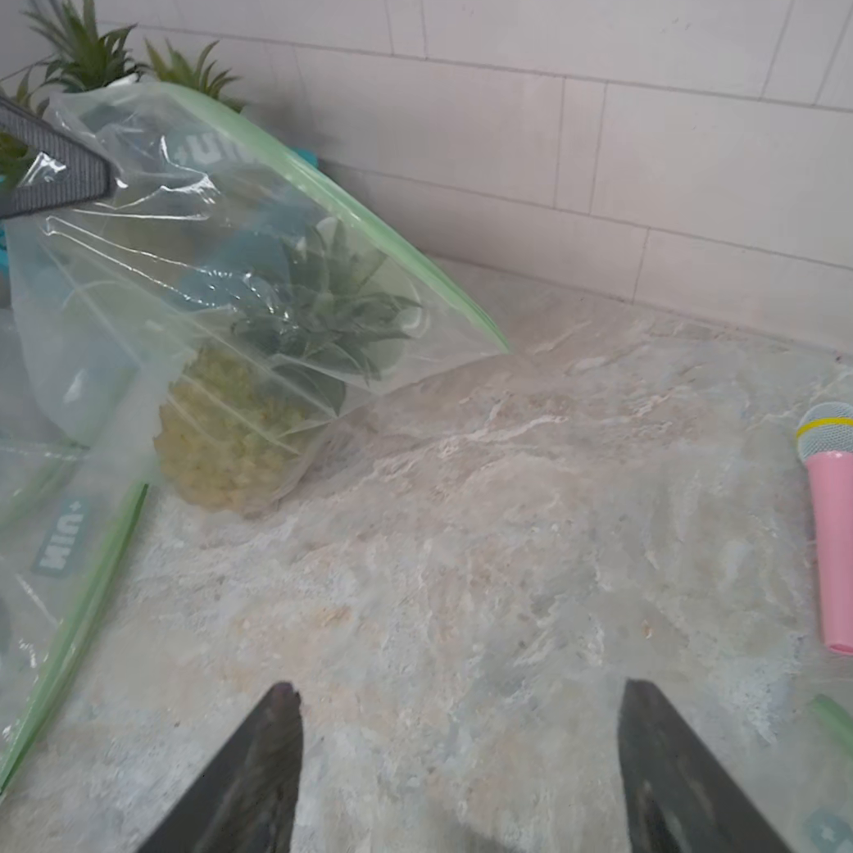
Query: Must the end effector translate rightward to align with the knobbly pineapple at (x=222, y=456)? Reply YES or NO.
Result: NO
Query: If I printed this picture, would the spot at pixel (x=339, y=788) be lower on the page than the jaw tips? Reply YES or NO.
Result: YES
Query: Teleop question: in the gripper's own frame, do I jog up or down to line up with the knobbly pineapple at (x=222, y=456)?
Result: down
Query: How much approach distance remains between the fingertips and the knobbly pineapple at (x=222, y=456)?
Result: 27.7 cm
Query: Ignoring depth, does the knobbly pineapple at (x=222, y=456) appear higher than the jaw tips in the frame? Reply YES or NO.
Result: YES
